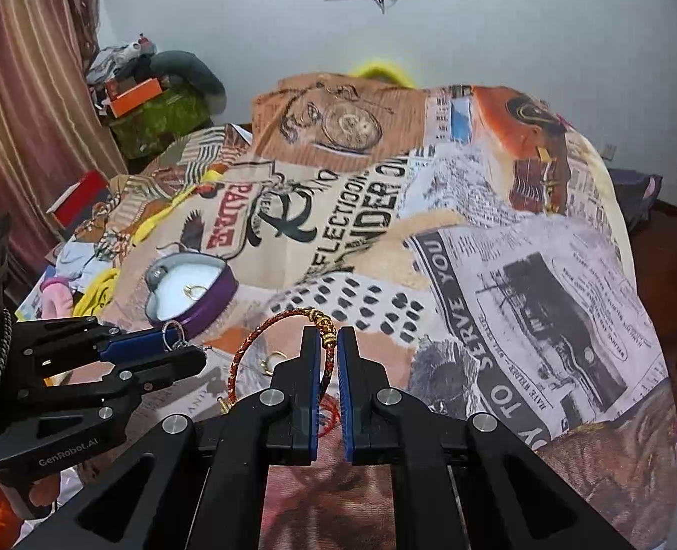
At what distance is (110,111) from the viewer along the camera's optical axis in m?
1.159

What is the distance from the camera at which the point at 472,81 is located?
1102 millimetres

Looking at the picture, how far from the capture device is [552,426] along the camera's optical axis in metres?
0.145

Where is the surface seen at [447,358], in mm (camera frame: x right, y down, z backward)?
(77, 59, -202)

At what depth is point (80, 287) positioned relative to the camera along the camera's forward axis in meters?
0.570

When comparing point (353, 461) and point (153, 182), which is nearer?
point (353, 461)

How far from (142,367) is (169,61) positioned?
169.2 cm

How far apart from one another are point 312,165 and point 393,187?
0.234 m

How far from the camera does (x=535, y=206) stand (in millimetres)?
370

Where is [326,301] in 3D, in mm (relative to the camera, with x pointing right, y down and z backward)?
(-9, 21, -240)

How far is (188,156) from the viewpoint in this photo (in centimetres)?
101.5

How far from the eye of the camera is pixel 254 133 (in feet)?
2.079

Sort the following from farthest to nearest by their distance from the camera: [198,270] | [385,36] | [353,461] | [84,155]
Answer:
[84,155] > [385,36] > [198,270] > [353,461]

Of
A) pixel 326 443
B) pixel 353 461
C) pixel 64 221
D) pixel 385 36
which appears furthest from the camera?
pixel 385 36

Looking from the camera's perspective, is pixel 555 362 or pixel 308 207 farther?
pixel 308 207

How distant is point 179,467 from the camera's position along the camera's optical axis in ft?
0.175

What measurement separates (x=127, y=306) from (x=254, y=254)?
0.177 m

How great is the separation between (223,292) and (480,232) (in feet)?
0.889

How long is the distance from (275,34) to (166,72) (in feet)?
1.975

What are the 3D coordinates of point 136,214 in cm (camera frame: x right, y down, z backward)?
(-60.0, -17.5, -76.3)

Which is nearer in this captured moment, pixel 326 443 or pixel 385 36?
pixel 326 443

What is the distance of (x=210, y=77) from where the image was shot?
1.337m

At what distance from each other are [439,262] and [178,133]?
1.686 m
